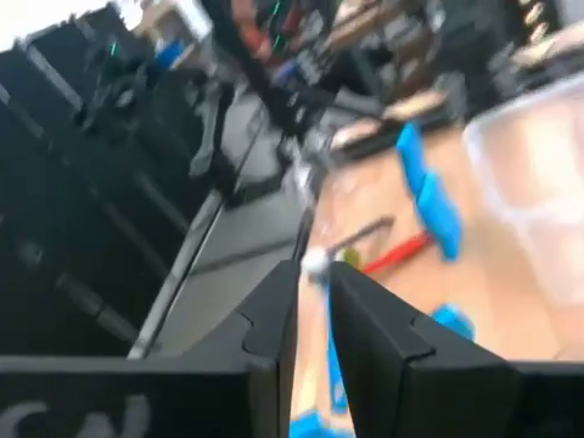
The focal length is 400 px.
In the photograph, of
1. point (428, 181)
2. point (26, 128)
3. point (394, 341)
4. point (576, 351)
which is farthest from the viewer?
point (26, 128)

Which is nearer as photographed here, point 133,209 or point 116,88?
point 116,88

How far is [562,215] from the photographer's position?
1.046 ft

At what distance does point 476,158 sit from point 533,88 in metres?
0.390

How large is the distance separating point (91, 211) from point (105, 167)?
0.690 feet

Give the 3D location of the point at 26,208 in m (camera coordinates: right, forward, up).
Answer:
(-1.001, 1.440, 0.039)

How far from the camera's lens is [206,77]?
0.757m

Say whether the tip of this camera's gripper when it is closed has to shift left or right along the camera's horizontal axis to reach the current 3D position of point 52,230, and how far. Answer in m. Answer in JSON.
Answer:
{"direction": "left", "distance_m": 0.941}

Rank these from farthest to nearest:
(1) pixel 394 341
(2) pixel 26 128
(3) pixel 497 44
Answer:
(2) pixel 26 128 > (3) pixel 497 44 > (1) pixel 394 341

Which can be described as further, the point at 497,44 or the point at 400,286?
the point at 497,44

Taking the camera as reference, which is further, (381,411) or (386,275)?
(386,275)

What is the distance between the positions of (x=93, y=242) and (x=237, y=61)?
1.202 metres

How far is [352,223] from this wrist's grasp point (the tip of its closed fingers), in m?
0.544

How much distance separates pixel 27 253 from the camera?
4.630ft

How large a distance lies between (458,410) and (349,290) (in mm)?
43

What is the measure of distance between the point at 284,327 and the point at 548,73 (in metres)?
0.751

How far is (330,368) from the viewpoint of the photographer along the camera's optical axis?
471 mm

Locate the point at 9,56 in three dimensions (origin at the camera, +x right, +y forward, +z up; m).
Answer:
(-1.112, 1.496, 0.638)

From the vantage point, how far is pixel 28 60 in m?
1.548

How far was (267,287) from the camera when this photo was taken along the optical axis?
8.7 cm

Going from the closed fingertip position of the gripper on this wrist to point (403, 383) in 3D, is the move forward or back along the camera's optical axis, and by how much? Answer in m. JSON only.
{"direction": "back", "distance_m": 0.050}

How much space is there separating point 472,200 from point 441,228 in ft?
0.308

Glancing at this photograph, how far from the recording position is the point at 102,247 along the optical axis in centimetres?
163.5

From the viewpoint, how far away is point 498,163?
0.549 m

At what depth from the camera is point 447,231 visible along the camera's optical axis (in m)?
0.475

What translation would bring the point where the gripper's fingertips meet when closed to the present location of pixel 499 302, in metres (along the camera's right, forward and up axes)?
(0.209, 0.306, -0.068)

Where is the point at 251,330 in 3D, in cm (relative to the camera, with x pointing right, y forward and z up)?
(-0.7, 6.6, -1.9)
